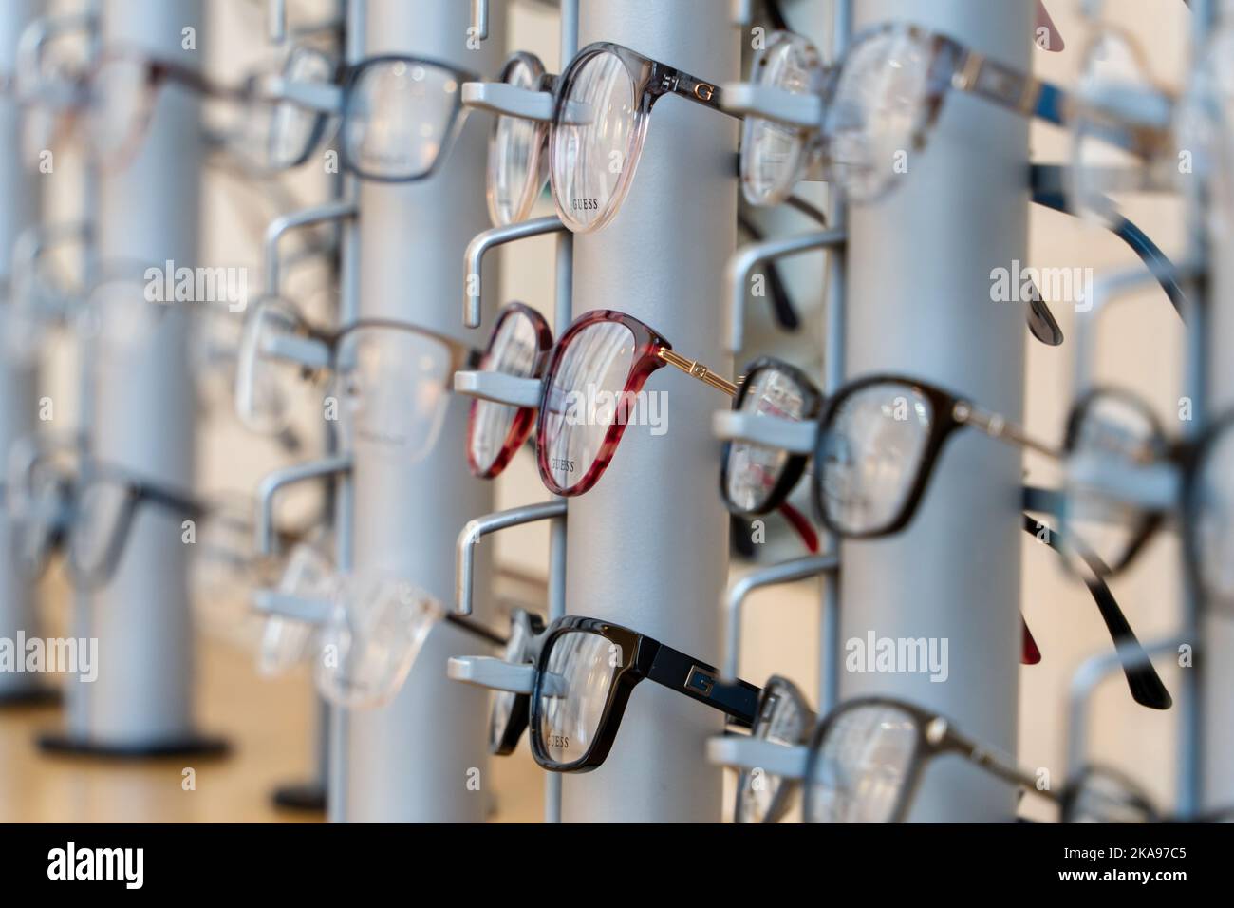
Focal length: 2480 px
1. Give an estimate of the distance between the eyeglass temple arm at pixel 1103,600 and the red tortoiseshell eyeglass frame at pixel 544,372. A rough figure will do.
I get 25cm.
